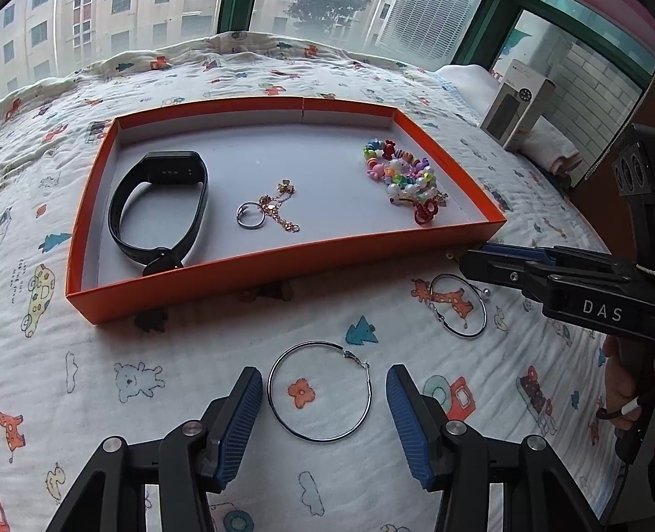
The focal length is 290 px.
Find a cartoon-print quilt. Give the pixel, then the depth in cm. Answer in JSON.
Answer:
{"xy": [89, 393], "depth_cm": 9.2}

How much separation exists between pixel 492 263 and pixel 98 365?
8.67 inches

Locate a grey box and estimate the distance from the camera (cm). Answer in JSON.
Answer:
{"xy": [518, 107], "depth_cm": 37.1}

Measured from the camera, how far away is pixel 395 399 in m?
0.101

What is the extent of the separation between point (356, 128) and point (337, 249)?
0.673ft

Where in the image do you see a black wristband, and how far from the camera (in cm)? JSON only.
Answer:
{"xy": [160, 214], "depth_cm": 16.2}

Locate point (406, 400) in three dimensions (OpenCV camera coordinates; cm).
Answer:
(2.7, 4.5, 8.8)

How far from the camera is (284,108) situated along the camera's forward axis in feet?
0.830

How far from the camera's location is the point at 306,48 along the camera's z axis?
0.432m

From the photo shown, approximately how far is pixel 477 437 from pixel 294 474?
0.078m

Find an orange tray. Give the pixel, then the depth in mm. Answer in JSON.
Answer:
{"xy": [277, 262], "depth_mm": 137}

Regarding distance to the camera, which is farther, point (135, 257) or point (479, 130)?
point (479, 130)

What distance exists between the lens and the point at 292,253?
13.5cm

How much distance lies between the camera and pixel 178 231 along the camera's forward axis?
0.158 m

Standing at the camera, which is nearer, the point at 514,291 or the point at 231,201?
the point at 231,201

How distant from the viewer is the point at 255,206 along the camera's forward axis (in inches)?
7.23

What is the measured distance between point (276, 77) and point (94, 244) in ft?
1.131

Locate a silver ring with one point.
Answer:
(249,215)

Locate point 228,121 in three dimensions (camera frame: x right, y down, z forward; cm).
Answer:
(-9.2, -13.9, 23.9)

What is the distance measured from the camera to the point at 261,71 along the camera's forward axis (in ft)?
1.149

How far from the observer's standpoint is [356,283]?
166mm

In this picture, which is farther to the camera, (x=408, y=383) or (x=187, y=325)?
(x=187, y=325)
